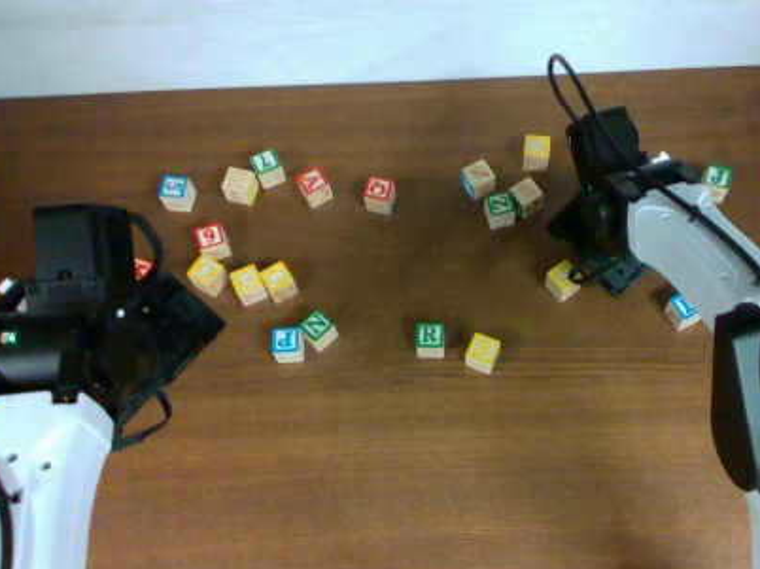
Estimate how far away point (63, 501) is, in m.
0.449
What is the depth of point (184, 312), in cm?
69.0
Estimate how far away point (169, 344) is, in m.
0.667
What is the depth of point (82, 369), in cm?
47.3
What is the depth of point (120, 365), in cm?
51.2
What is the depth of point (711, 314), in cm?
61.3
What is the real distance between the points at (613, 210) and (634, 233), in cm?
3.2
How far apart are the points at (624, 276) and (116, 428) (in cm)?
51.3
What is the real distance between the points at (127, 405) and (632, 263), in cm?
51.2
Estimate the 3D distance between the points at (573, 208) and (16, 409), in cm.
59.2
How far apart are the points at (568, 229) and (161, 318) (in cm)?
42.6
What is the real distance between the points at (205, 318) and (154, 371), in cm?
7.7
